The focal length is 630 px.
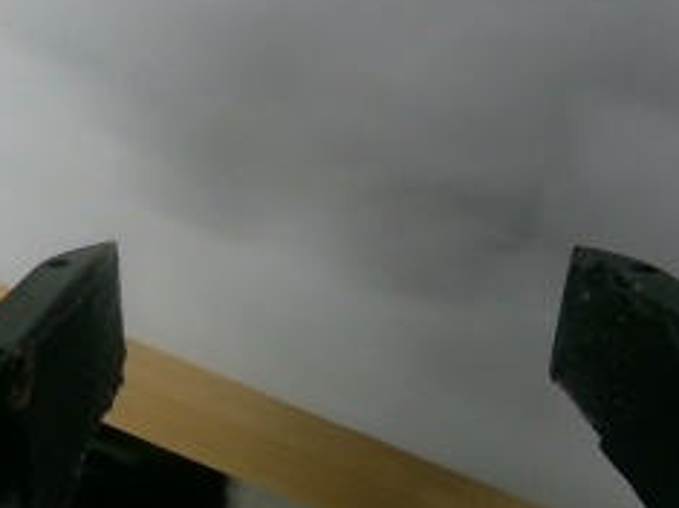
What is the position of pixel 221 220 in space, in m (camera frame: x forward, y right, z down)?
(0.133, -0.026, -0.007)

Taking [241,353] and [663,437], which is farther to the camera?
[241,353]

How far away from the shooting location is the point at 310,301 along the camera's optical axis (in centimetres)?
13.9

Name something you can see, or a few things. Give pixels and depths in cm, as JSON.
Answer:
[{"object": "wooden board", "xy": [244, 417], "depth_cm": 16.4}]

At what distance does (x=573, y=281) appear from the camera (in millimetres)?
99

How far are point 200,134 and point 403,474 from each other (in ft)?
0.334

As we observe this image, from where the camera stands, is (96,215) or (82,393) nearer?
(82,393)

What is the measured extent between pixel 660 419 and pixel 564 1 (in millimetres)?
71

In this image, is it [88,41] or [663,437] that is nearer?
[663,437]

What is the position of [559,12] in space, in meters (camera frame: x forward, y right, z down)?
(0.113, 0.038, -0.042)

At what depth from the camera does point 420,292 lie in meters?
0.136

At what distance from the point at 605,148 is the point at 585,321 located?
41mm

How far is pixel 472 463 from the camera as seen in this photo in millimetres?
153

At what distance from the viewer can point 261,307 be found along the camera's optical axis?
0.463ft

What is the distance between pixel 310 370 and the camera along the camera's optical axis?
0.147m

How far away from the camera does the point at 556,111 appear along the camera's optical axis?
0.119m

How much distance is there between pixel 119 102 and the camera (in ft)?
0.410

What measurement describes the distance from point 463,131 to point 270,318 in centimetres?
5.8
